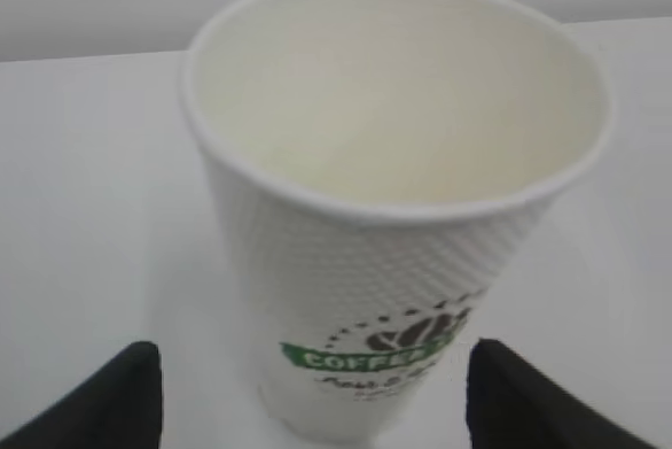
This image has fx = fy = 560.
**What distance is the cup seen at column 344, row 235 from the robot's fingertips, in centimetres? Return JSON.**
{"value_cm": 4.5}

